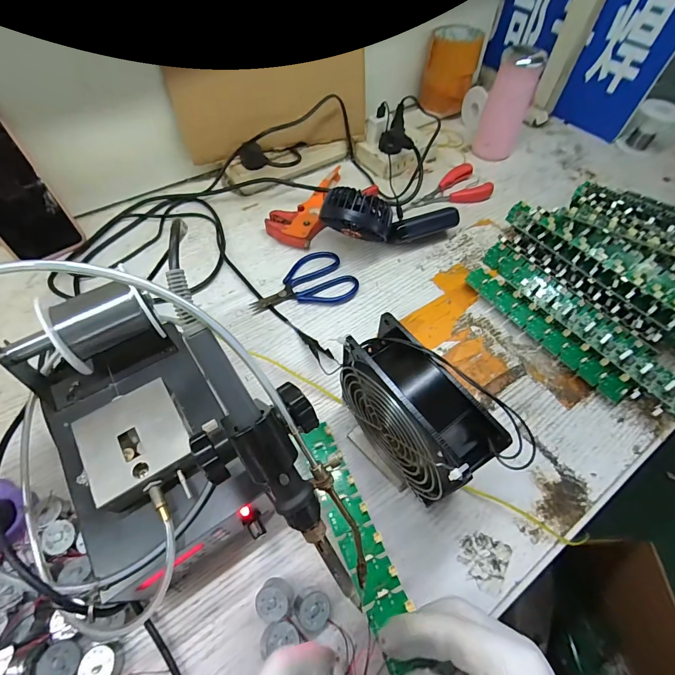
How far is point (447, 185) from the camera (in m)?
0.54
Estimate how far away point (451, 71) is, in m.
0.60
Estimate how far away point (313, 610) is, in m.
0.25
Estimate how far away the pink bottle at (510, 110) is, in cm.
57.4
